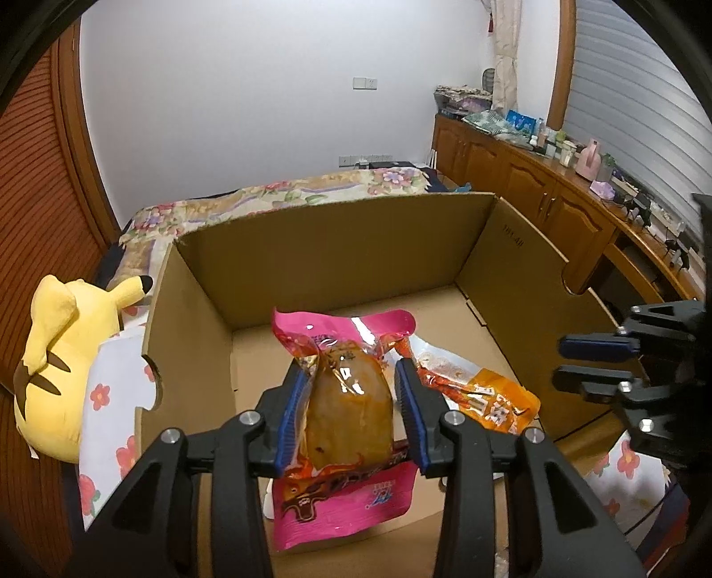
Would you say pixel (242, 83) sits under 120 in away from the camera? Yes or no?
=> Yes
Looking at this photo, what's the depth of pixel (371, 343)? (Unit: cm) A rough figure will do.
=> 12 cm
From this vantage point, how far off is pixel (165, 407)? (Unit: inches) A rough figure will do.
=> 4 in
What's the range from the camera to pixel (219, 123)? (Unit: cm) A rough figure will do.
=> 134 cm
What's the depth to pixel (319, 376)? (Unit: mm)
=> 100 mm
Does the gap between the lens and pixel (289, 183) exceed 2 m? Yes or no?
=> No
